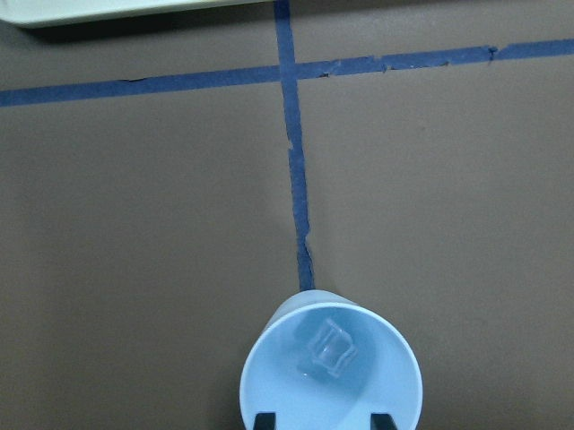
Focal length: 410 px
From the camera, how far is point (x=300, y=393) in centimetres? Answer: 23.3 centimetres
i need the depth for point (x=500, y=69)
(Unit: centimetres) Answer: 25.6 centimetres
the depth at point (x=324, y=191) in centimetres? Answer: 25.5 centimetres
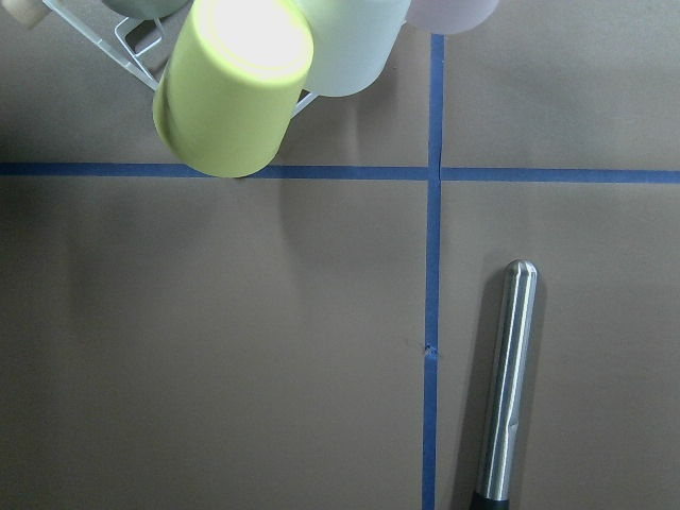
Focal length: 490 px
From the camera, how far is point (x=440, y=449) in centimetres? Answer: 37.7 centimetres
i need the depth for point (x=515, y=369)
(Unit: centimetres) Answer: 35.6 centimetres
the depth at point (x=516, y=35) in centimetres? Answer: 36.7 centimetres
